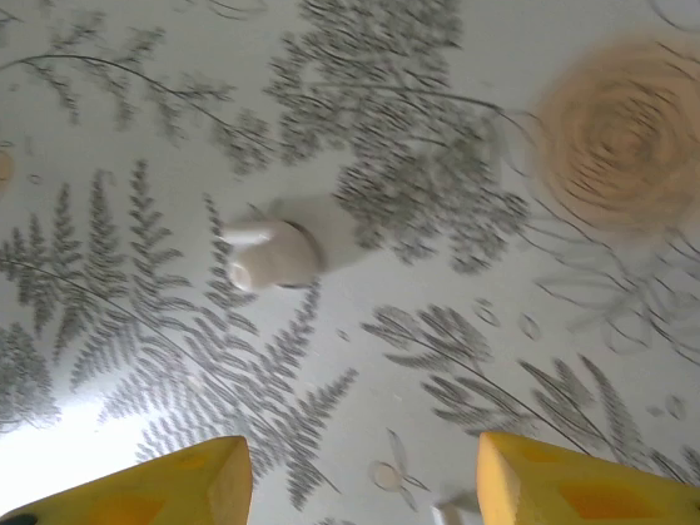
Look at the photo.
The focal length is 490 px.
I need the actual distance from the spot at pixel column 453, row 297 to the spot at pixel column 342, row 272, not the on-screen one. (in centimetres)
3.1 centimetres

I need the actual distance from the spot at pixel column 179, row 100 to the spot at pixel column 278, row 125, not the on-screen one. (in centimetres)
3.7 centimetres

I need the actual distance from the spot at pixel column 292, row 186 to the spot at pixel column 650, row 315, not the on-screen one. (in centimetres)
9.5 centimetres

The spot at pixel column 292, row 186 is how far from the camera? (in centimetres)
13.8 centimetres

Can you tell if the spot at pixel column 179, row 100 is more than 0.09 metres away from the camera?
yep

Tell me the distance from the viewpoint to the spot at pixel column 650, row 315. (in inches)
4.1 inches

